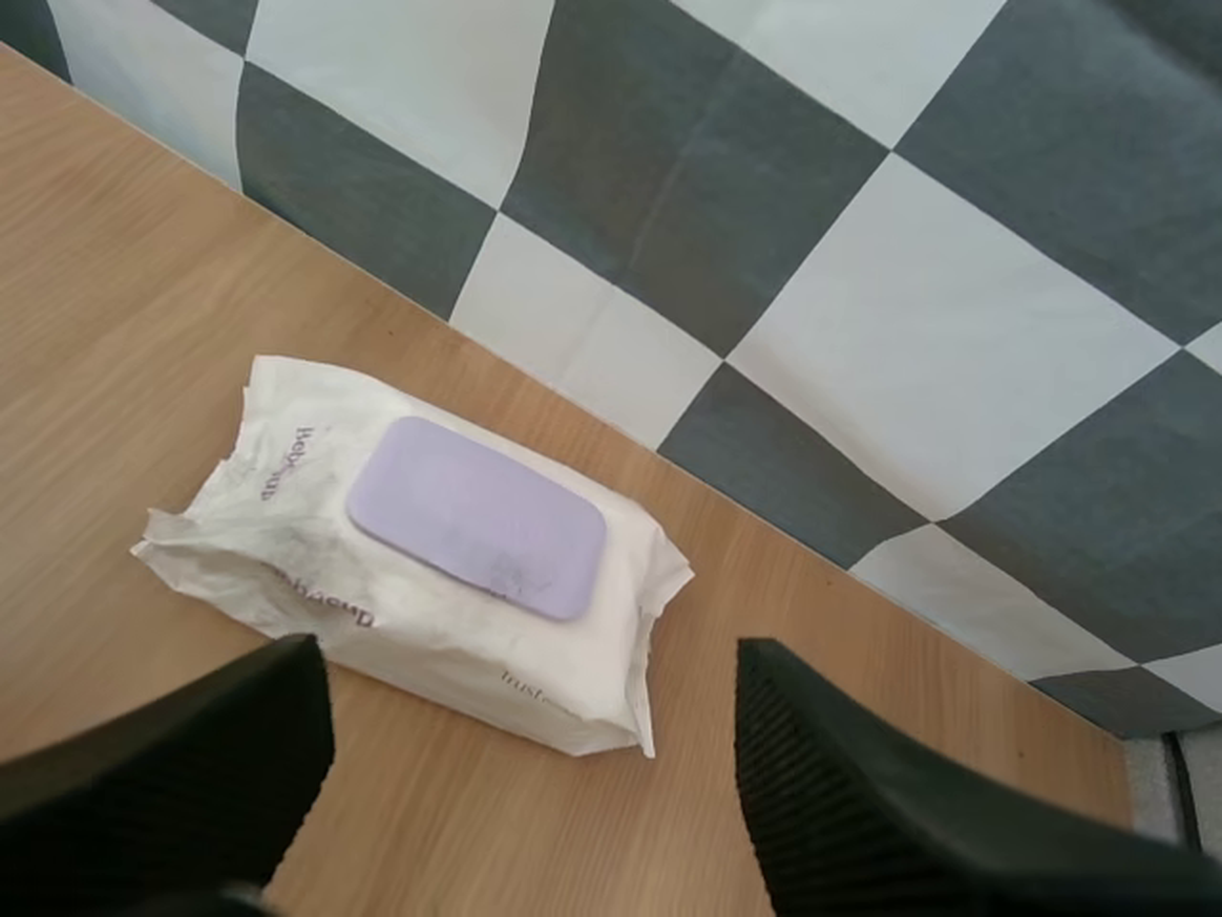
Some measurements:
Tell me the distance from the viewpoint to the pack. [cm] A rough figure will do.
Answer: 29 cm
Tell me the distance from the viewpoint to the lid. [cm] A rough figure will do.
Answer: 32 cm
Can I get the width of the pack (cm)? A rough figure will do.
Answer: 12 cm
